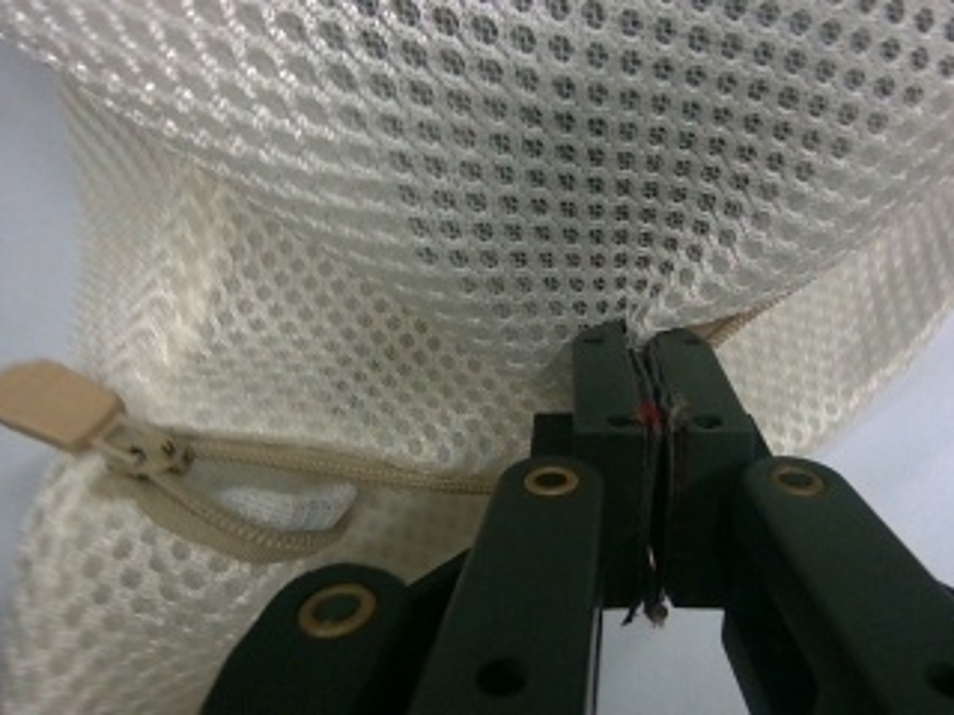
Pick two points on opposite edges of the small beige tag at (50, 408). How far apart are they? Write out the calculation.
Actual span ≈ 1.3 cm
Edges: (36, 437), (70, 370)
Span in pixels = √((70 − 36)² + (437 − 370)²) = 75 px
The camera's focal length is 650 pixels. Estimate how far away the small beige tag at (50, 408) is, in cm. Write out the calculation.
Distance = focal length × actual span ÷ span in pixels = 650 × 1.3 ÷ 75 = 11.3 cm
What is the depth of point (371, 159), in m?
0.109
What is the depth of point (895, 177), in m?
0.114
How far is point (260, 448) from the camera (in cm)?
12.1
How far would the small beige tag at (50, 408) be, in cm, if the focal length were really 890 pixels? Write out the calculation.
Distance = focal length × actual span ÷ span in pixels = 890 × 1.3 ÷ 75 = 15.4 cm
